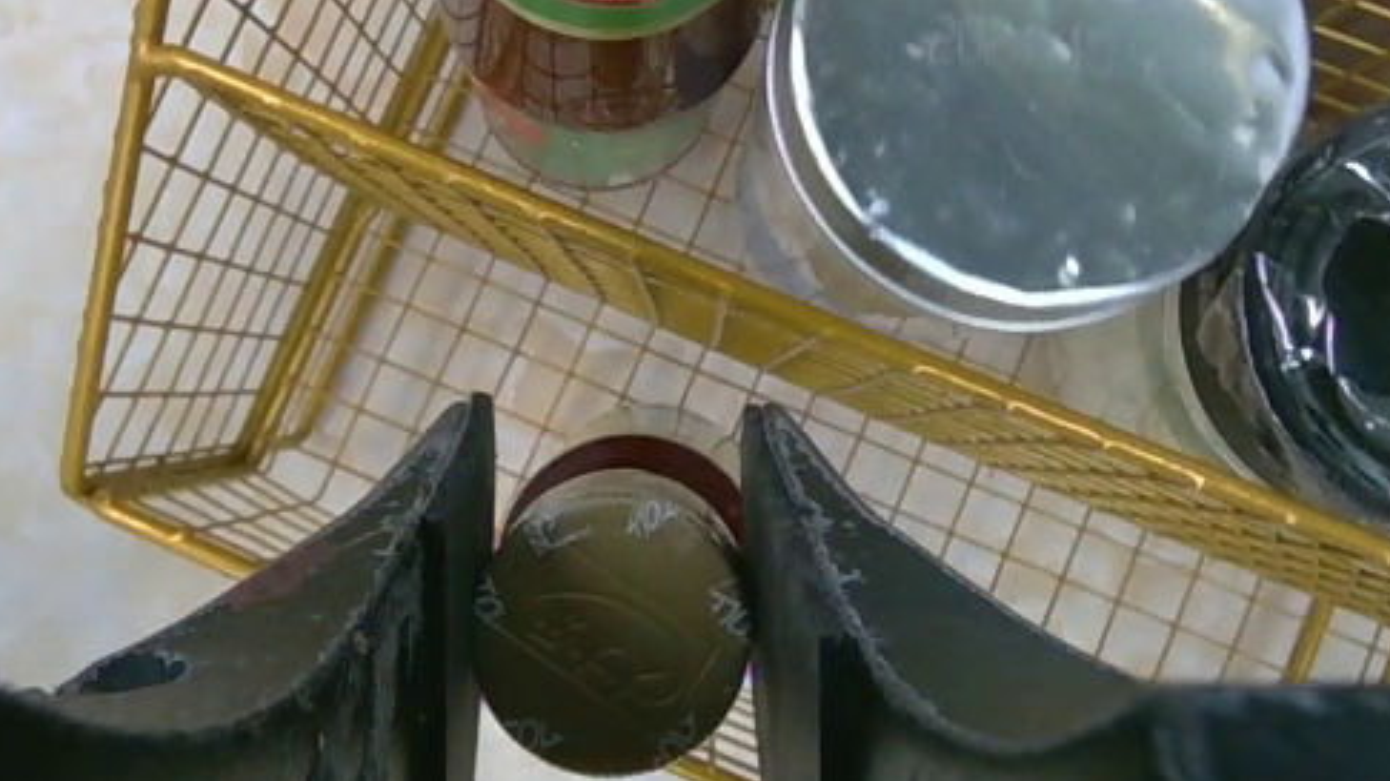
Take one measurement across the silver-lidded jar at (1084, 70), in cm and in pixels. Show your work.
Actual size ≈ 5.7 cm
Edges: (767, 56), (1301, 81)
Size in the image = √((1301 - 767)² + (81 - 56)²) = 535 px
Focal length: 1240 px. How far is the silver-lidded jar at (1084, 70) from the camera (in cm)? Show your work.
Depth = focal length × actual size / size in the image = 1240 × 5.7 / 535 = 13.2 cm
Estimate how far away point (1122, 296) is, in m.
0.130
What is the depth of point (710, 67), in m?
0.177
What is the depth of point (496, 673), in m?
0.120
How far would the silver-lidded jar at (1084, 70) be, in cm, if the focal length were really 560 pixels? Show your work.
Depth = focal length × actual size / size in the image = 560 × 5.7 / 535 = 6.0 cm
